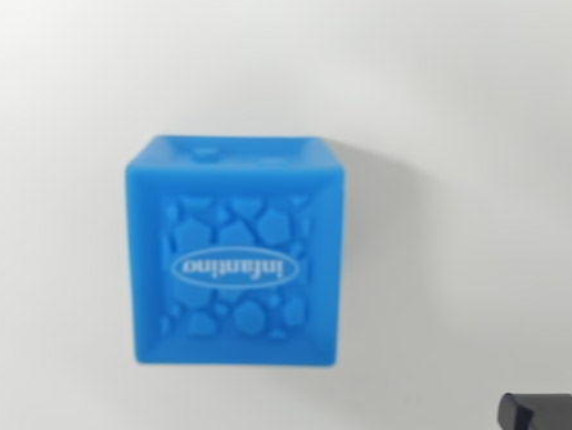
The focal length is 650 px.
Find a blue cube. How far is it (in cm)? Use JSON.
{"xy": [234, 218], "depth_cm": 16.5}
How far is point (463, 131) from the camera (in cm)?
20.8
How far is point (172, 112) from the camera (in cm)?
20.6
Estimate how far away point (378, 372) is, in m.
0.232
